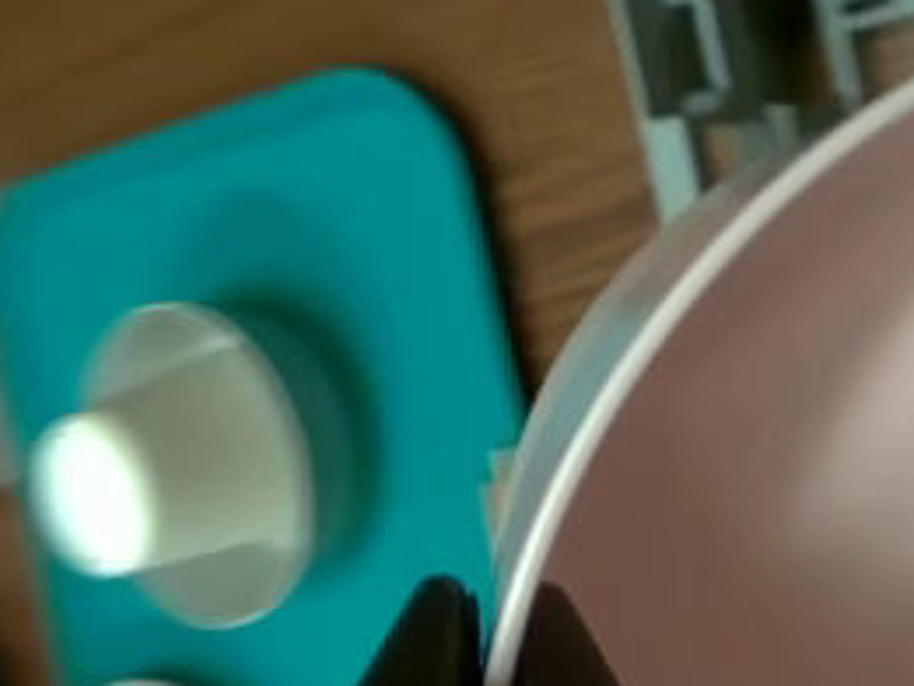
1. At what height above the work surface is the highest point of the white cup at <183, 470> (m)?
0.089
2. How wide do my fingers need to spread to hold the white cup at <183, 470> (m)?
0.091
